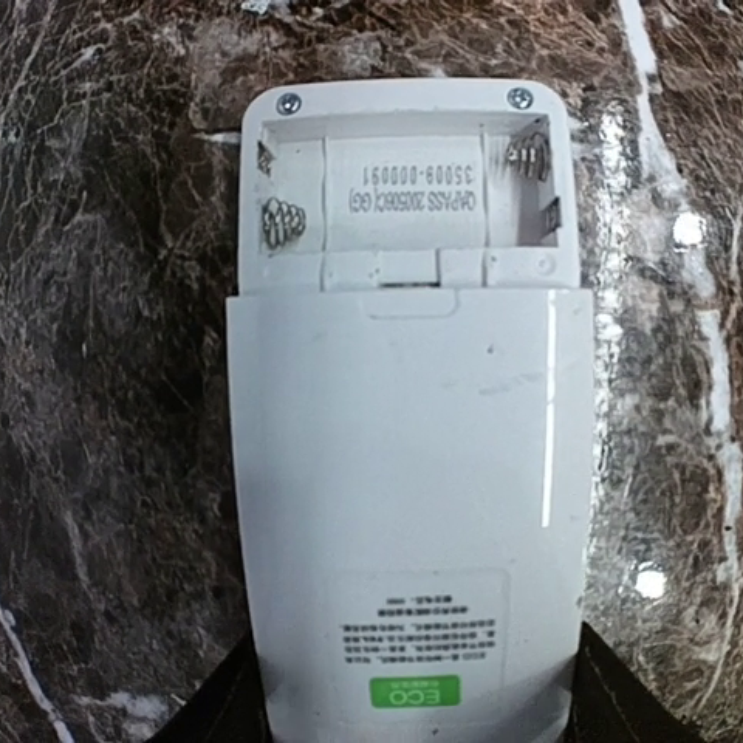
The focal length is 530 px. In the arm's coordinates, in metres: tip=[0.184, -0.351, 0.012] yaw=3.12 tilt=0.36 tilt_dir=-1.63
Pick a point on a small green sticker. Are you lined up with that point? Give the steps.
Small green sticker: pixel (421, 689)
Spot straight below the gripper: (419, 654)
Error right in the picture ≈ 0.000 m
Error up in the picture ≈ 0.002 m
Picture right, in the arm's axes = (cos(yaw), sin(yaw)) = (cos(3.12), sin(3.12)) = (-1.000, 0.022)
Picture up, in the arm's axes = (-sin(yaw), cos(yaw)) = (-0.022, -1.000)
Move = error right × picture right + error up × picture up = 0.000 × (-1.000, 0.022) + 0.002 × (-0.022, -1.000) = (0.000, -0.002) m
Goal = tip + move = (0.184, -0.351) + (0.000, -0.002) = (0.184, -0.353) m
Distance to move = √(0.000² + (-0.002)²) = 0.002 m
Lined up (within 0.02 m)? 0.002 < 0.02, so yes
